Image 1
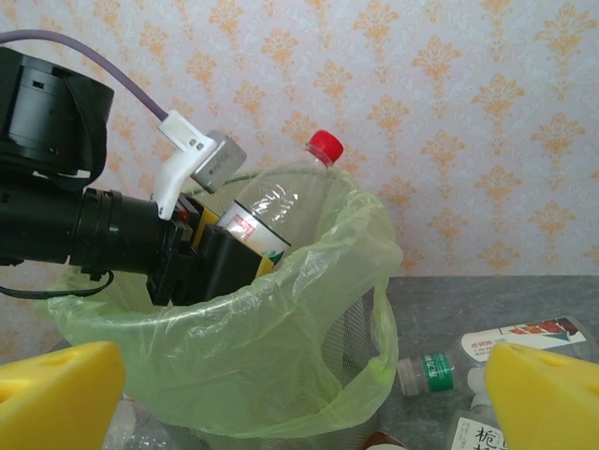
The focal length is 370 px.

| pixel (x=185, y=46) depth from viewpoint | 58.6 cm. |
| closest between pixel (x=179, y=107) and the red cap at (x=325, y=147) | The red cap at (x=325, y=147). |
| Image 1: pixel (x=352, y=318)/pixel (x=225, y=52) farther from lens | Pixel (x=225, y=52). |
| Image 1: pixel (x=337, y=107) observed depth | 55.2 cm. |
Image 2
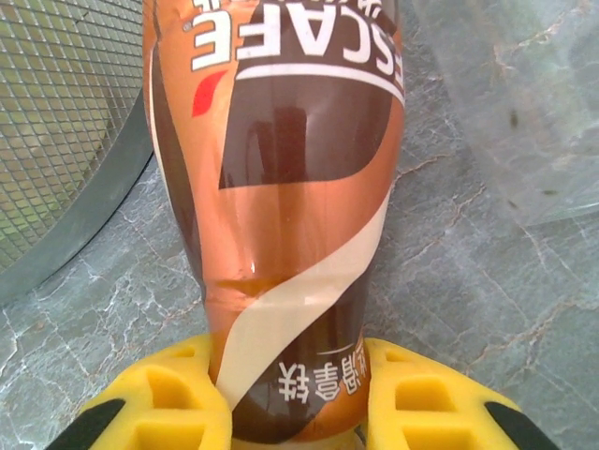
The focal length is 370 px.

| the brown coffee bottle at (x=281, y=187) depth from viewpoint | 6.3 cm. |
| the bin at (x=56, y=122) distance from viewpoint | 10.1 cm. |
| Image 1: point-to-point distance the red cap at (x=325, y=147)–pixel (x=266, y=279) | 16.1 cm. |
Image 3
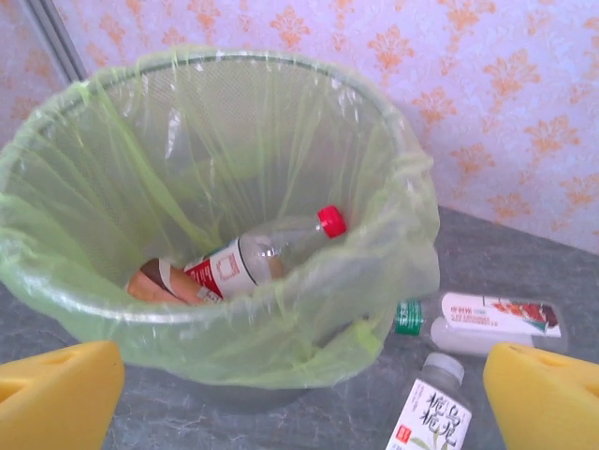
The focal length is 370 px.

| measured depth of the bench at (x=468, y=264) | 51.1 cm. |
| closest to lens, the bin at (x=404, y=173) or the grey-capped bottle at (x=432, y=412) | The bin. |
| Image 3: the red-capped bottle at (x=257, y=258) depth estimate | 36.0 cm. |
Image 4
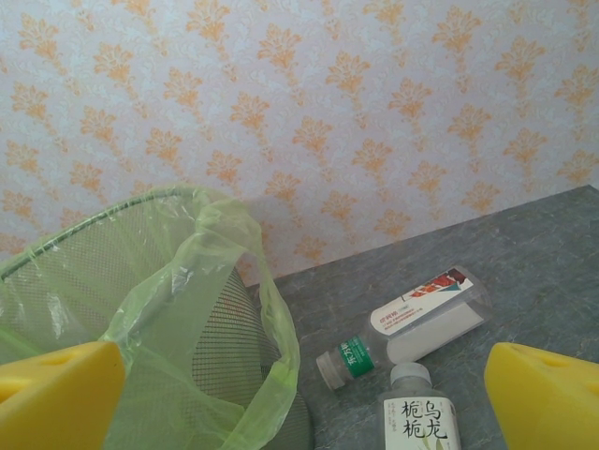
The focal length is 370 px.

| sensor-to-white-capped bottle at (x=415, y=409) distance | 33.0 cm. |
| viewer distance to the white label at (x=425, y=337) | 40.4 cm. |
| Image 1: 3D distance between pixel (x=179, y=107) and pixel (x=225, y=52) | 13.7 cm. |
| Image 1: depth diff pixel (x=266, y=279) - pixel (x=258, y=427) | -4.7 cm. |
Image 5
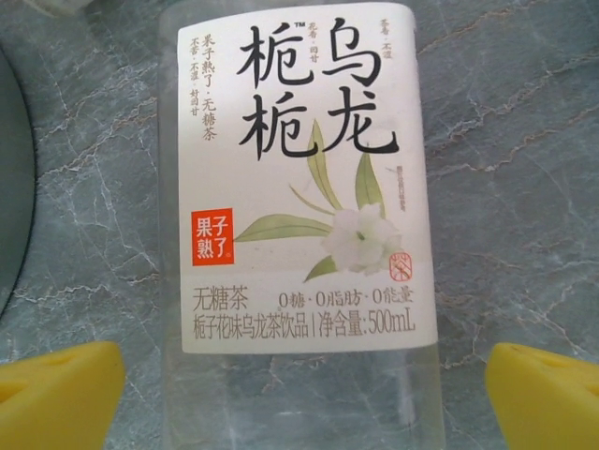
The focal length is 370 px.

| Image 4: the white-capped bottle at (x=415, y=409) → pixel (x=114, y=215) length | 35.5 cm. |
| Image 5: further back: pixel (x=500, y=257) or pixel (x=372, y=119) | Pixel (x=500, y=257). |
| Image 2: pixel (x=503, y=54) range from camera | 10.8 cm. |
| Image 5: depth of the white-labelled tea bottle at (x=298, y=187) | 8.2 cm. |
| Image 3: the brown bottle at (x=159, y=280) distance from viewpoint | 32.7 cm. |
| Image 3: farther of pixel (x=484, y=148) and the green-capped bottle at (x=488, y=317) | Pixel (x=484, y=148). |
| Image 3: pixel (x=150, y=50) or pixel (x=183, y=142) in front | Pixel (x=183, y=142). |
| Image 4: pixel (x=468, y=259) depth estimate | 52.2 cm. |
